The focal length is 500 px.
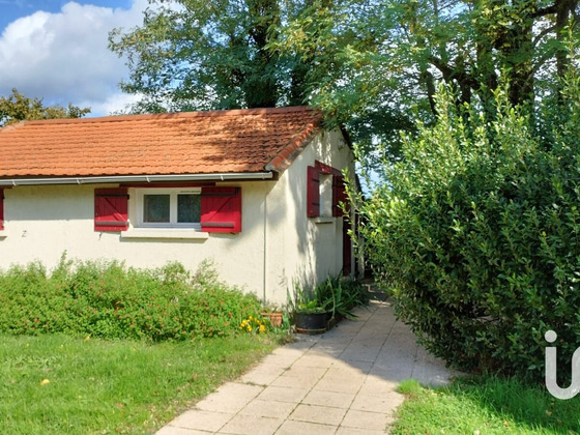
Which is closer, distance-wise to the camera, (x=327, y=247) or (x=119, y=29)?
(x=327, y=247)

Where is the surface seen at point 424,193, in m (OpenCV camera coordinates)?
(1.52, -0.28, 5.84)

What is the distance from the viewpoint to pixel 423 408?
4.67 metres

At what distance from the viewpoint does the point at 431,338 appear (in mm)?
6351

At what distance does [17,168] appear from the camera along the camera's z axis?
9.30 metres

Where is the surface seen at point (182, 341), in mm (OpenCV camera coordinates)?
(-1529, 1762, 7086)

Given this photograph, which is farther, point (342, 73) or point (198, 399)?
point (342, 73)

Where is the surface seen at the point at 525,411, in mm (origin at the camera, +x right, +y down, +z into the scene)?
(2075, 1716, 4587)

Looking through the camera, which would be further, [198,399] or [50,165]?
[50,165]

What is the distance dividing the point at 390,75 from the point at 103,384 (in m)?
7.09

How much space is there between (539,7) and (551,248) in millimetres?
5928

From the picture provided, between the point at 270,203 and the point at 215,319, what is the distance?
2070mm

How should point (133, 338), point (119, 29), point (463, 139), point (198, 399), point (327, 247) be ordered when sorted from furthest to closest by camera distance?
point (119, 29) > point (327, 247) > point (133, 338) > point (463, 139) > point (198, 399)

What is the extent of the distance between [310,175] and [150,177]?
2.88 meters

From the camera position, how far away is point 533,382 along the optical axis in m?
5.29

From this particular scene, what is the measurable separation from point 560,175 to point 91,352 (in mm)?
5708

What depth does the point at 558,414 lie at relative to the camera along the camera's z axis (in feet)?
15.2

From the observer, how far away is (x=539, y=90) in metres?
9.22

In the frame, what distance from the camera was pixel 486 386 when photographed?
16.9ft

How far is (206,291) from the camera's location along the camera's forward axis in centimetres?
778

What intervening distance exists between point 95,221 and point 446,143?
6.11m

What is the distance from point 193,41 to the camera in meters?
17.4

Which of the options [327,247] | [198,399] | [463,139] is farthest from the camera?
[327,247]
